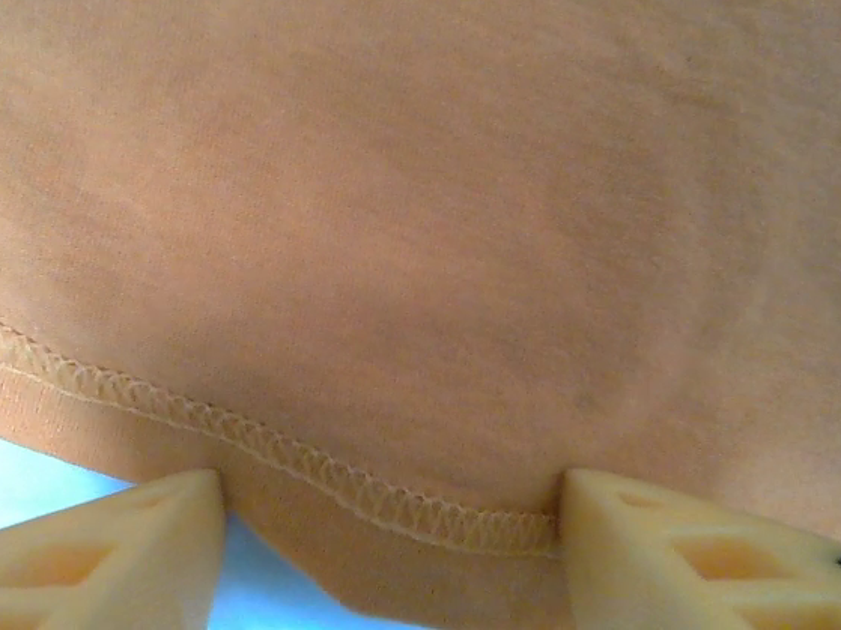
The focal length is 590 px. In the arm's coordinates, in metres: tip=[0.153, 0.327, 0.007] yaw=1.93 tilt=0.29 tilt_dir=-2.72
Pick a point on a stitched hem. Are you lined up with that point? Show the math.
Stitched hem: at (434, 520)
Spot straight below the gripper: (392, 498)
Offset right in the image ≈ 0.007 m
Offset up in the image ≈ -0.002 m
Image right, in the arm's axes = (cos(yaw), sin(yaw)) = (cos(1.93), sin(1.93)) = (-0.352, 0.936)
Image up, in the arm's axes = (-sin(yaw), cos(yaw)) = (-0.936, -0.352)
Move = offset right * image right + offset up * image up = 0.007 * (-0.352, 0.936) + (-0.002) * (-0.936, -0.352) = (-0.001, 0.007) m
Goal = tip + move = (0.153, 0.327) + (-0.001, 0.007) = (0.152, 0.334) m
Distance to move = sqrt((-0.001)^2 + 0.007^2) = 0.007 m
Lined up (within 0.02 m)? 0.007 < 0.02, so yes
